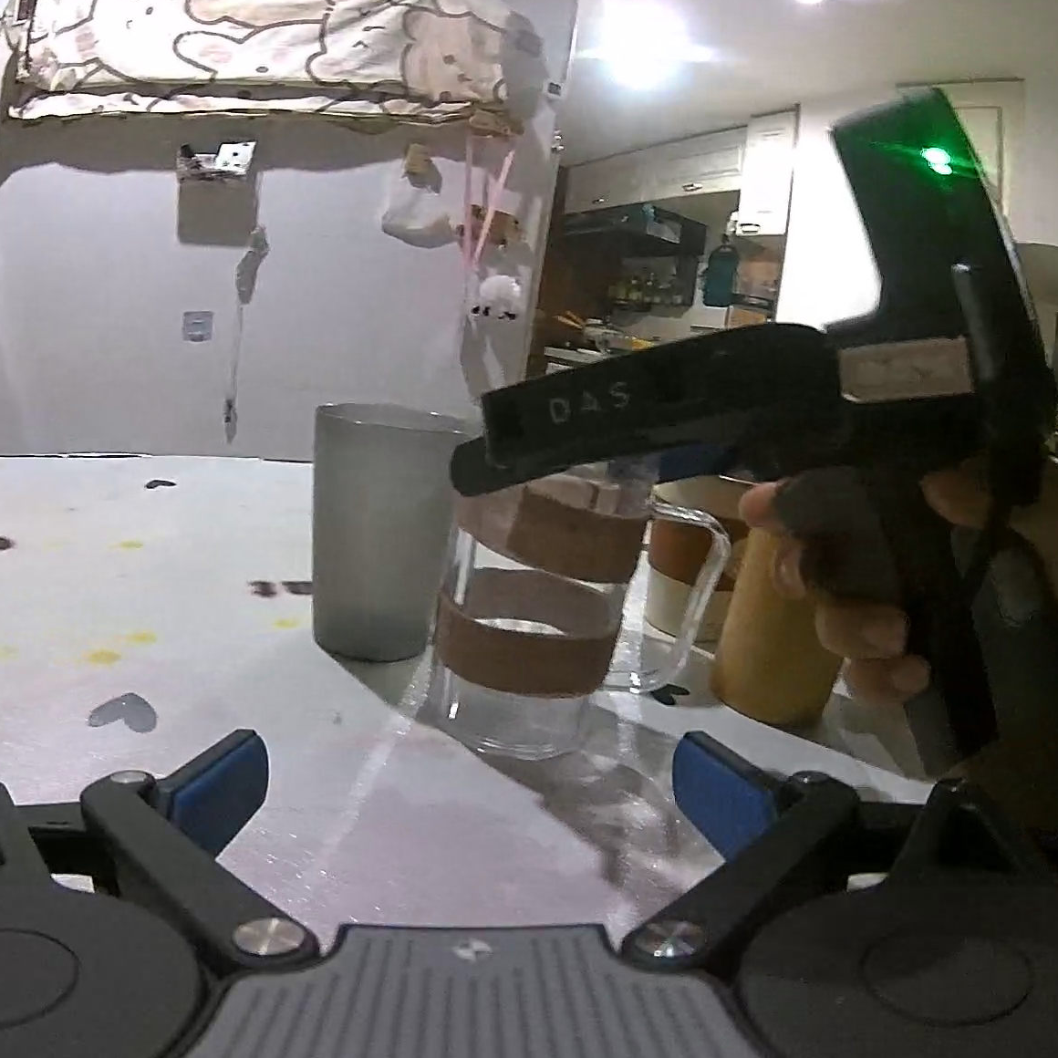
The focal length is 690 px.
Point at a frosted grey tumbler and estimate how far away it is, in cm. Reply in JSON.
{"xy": [382, 461], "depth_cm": 27.6}
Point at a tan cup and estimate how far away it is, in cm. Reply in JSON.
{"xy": [772, 670], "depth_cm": 30.3}
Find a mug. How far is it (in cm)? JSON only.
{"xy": [544, 554], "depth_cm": 23.1}
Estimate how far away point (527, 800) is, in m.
0.235
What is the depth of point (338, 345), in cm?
121.0
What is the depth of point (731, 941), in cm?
6.1
